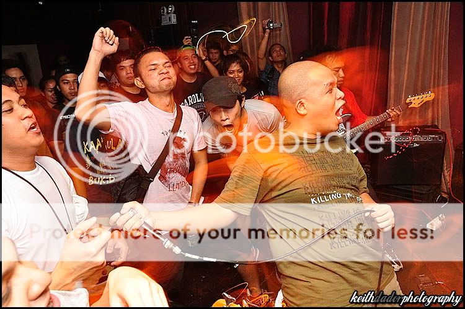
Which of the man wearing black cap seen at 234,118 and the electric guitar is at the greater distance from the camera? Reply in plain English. In this photo, of the man wearing black cap seen at 234,118 and the electric guitar, the more distant one is the electric guitar.
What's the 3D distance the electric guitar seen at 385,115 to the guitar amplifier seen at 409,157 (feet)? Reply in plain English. The distance separating the electric guitar seen at 385,115 and the guitar amplifier seen at 409,157 is roughly 1 foot.
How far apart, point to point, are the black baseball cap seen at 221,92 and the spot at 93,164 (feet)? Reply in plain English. Straight-line distance, the black baseball cap seen at 221,92 to the spot at 93,164: 3 feet.
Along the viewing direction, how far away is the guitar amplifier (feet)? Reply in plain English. Measured from the camera, the guitar amplifier is 13 feet away.
